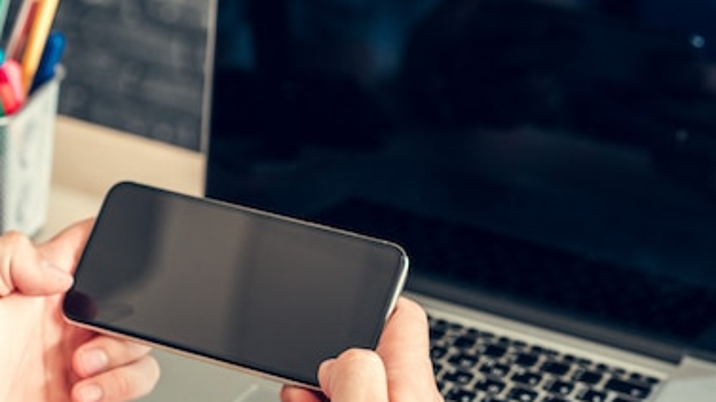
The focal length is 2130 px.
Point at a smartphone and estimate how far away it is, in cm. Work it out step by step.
Pixel: (232, 281)
Opposite edges: (80, 258), (392, 308)
Size in the image = sqrt((392 - 80)^2 + (308 - 258)^2) = 316 px
Actual size: about 15.8 cm
Distance = focal length * actual size / size in the image = 2130 * 15.8 / 316 = 106.5 cm
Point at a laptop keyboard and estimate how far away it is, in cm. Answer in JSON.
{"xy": [536, 393], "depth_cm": 114.6}
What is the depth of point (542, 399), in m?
1.142
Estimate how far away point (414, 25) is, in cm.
120.2
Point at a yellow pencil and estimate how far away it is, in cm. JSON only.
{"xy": [46, 10], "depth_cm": 128.5}
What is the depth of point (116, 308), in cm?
107.4
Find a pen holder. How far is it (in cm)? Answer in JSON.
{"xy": [2, 160], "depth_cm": 125.2}
